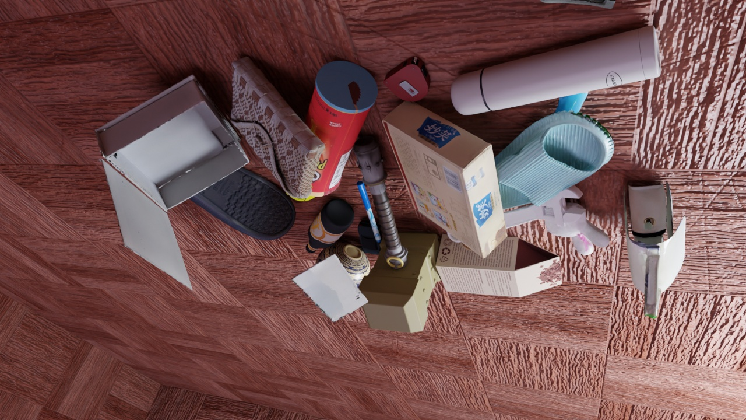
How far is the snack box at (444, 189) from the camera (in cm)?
75.0
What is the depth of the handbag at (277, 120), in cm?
75.3
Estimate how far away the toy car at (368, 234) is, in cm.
103.9
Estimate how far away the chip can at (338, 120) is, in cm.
76.5
